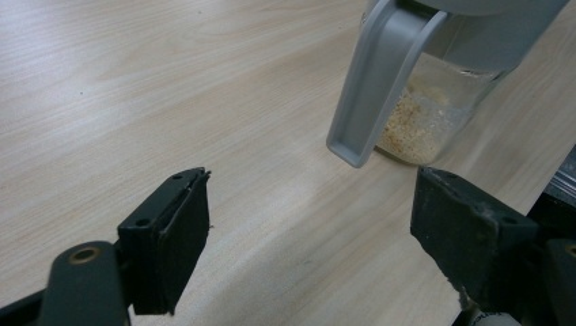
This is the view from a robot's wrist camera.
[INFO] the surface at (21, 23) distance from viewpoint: 23 centimetres
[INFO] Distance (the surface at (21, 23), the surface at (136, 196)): 20 centimetres
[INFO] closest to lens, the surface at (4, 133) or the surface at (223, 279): the surface at (223, 279)
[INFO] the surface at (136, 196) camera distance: 15 centimetres
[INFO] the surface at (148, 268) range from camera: 6 centimetres
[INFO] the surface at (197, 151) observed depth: 17 centimetres
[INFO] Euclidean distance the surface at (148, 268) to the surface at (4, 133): 17 centimetres
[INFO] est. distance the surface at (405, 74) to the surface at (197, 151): 12 centimetres
